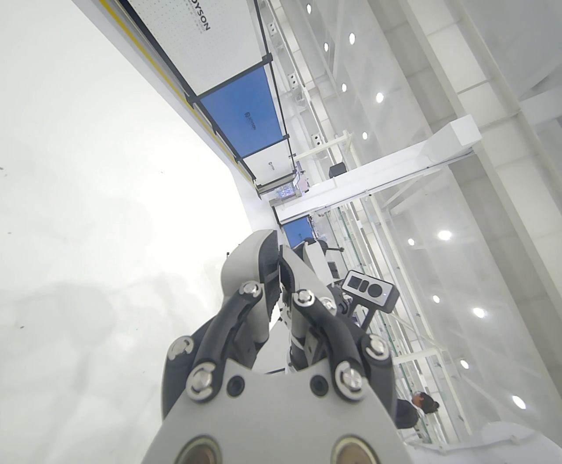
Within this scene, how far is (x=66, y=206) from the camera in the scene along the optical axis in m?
0.17

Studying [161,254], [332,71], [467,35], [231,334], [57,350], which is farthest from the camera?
[332,71]

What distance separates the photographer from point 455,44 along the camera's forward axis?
272.6cm

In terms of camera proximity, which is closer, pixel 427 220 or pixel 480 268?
pixel 480 268

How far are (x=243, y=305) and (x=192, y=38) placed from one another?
1.94 meters

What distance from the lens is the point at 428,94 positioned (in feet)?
10.34

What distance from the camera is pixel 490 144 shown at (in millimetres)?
2629

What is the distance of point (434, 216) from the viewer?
3544 millimetres

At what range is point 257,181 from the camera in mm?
3086

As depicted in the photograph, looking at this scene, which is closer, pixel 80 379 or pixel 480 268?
pixel 80 379

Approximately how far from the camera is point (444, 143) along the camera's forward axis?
2.83m

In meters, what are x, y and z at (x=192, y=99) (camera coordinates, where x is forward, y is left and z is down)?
(1.674, 0.721, -1.191)

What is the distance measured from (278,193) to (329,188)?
3.011 ft

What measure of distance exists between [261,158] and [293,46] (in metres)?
3.99

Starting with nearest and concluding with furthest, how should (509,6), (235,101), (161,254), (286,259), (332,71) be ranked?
(286,259) → (161,254) → (235,101) → (509,6) → (332,71)

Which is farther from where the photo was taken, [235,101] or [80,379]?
[235,101]

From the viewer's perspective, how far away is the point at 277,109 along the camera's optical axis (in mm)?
1998

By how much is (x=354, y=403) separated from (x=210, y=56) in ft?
6.64

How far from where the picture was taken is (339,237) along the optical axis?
4851 millimetres

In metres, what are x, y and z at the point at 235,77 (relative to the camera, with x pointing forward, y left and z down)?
(1.610, 0.332, -1.322)

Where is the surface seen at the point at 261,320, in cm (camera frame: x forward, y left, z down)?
(9.3, 0.7, 3.9)

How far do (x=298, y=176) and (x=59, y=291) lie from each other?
3328 millimetres

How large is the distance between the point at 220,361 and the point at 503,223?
417.2cm
